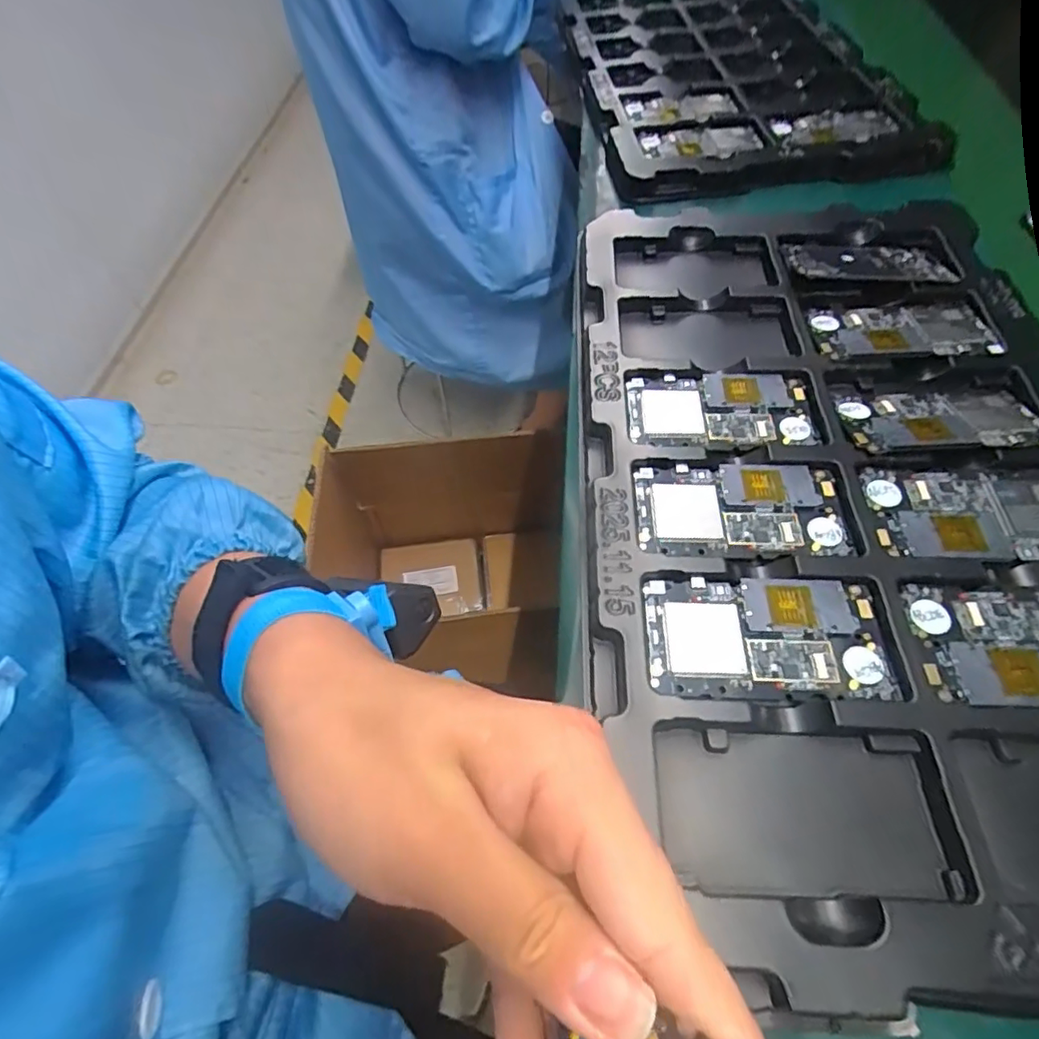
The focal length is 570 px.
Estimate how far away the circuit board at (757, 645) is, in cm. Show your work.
Edge pixels: (645, 637), (883, 639)
Real span ≈ 13.2 cm
Span in pixels = √((883 − 645)² + (639 − 637)²) = 238 px
Distance = focal length × real span / span in pixels = 570 × 13.2 / 238 = 31.6 cm
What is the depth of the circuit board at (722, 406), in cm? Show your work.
Edge pixels: (626, 410), (812, 410)
Real span ≈ 13.2 cm
Span in pixels = 812 − 626 = 186 px
Distance = focal length × real span / span in pixels = 570 × 13.2 / 186 = 40.5 cm
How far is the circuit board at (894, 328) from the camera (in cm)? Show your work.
Edge pixels: (812, 337), (994, 330)
Real span ≈ 13.8 cm
Span in pixels = √((994 − 812)² + (337 − 330)²) = 182 px
Distance = focal length × real span / span in pixels = 570 × 13.8 / 182 = 43.2 cm
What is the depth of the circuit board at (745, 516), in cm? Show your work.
Edge pixels: (634, 511), (844, 511)
Real span ≈ 13.3 cm
Span in pixels = 844 − 634 = 210 px
Distance = focal length × real span / span in pixels = 570 × 13.3 / 210 = 36.1 cm
